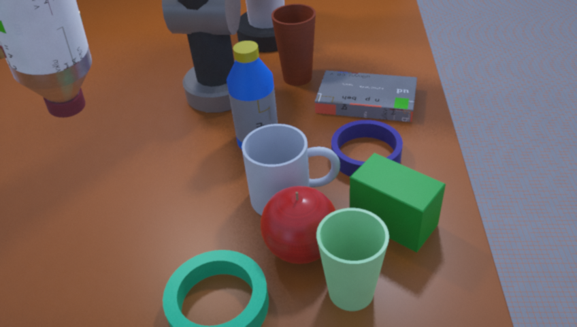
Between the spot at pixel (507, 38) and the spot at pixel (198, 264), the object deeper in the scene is the spot at pixel (507, 38).
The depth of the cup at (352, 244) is 20.7 in.
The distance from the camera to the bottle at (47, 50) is 14.3 in.
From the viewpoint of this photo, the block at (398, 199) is 21.2 in away.
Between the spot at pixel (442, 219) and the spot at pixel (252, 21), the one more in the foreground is the spot at pixel (442, 219).
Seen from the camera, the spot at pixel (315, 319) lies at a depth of 20.4 in.
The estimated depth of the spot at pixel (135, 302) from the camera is 21.5 in.
